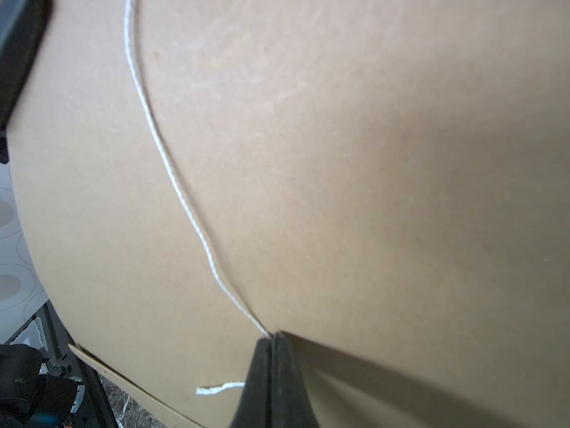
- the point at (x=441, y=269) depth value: 2.4 inches.
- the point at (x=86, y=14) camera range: 2.8 inches.
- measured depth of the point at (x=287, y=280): 3.1 inches.
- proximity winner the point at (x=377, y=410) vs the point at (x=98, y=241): The point at (x=377, y=410).
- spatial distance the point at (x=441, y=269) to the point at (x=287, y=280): 1.7 inches.
